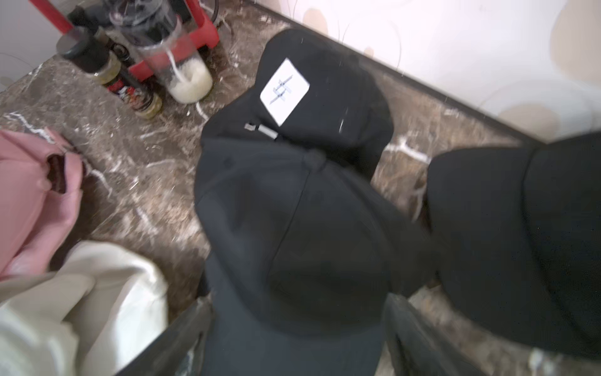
Operator: How far forward must the end effector still travel before its fingertips draw level with the black baseball cap at 314,246?
Robot: The black baseball cap at 314,246 is 39mm ahead.
Operator: Hey, is the brim at 491,273 within 90mm of your fingertips right now? True or false?
Robot: False.
Operator: Q: in the gripper's frame, how should the end effector translate to align with the small bottle at 80,49?
Robot: Adjust 236mm left and 111mm up.
Operator: How far in the gripper's pointing direction does the small bottle at 80,49 lie beyond the fingertips?
Robot: Still 197mm.
Operator: How far left or right of the fingertips is the black baseball cap at 314,246?
Robot: It's 8mm right.
